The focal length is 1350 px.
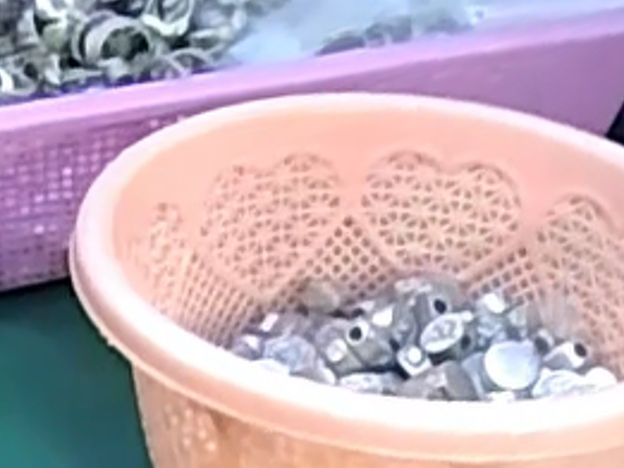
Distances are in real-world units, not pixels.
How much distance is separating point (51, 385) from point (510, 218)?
14.1 cm

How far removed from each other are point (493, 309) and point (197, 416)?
0.11m

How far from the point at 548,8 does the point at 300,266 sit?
0.398ft

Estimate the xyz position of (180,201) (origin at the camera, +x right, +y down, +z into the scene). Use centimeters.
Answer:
(-3.4, -0.8, 34.7)

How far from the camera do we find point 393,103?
1.208 feet

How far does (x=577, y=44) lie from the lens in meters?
0.42

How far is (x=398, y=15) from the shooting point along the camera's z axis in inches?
19.08

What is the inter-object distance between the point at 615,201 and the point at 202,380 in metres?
0.14

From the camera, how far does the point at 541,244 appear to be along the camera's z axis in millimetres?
369

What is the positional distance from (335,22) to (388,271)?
13.2 centimetres

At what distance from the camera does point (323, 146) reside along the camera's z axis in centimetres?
37.0

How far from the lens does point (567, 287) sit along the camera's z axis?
36.5cm

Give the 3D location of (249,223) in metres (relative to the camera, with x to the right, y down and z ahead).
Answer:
(-0.017, -0.003, 0.370)

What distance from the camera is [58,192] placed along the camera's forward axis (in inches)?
15.66

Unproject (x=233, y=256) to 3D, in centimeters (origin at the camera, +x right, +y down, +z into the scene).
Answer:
(-2.2, 0.6, 36.8)

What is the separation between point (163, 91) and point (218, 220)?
40 mm

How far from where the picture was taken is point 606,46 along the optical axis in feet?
1.42

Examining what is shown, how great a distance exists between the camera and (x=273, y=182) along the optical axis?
0.37 metres
